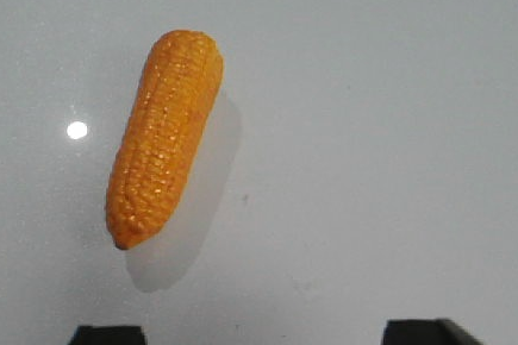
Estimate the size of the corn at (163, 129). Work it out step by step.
Physical size ~ 12.9 cm
Edges: (124, 248), (196, 32)
Apparent size = sqrt((196 - 124)**2 + (248 - 32)**2) = 228 px
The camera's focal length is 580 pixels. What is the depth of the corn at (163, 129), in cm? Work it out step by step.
Depth = focal length * physical size / apparent size = 580 * 12.9 / 228 = 32.8 cm
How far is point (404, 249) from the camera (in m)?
0.34
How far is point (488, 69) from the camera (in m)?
0.39
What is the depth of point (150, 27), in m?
0.39
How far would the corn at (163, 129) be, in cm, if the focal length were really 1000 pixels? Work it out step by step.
Depth = focal length * physical size / apparent size = 1000 * 12.9 / 228 = 56.6 cm
